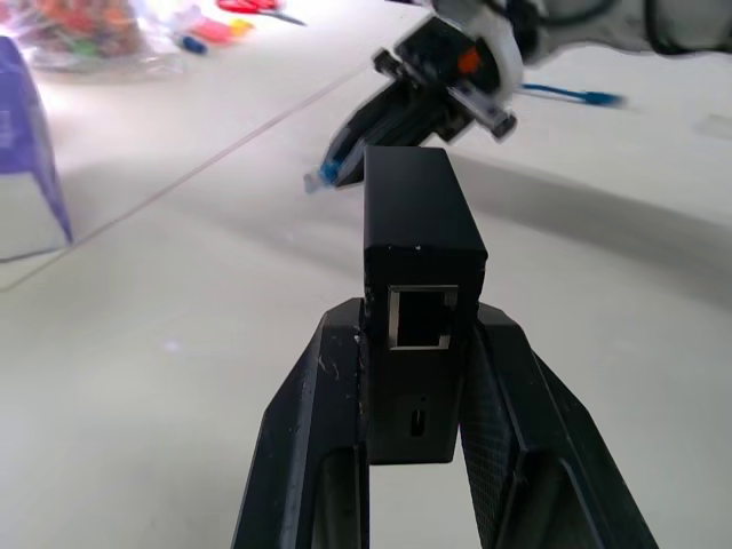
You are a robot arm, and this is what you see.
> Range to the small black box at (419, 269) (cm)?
7.5 centimetres.
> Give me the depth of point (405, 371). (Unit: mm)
84 millimetres.
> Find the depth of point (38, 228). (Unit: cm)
24.7 centimetres.
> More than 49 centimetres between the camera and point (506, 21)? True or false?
False.
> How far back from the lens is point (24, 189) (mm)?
231 millimetres.
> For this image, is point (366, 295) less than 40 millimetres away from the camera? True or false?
False.
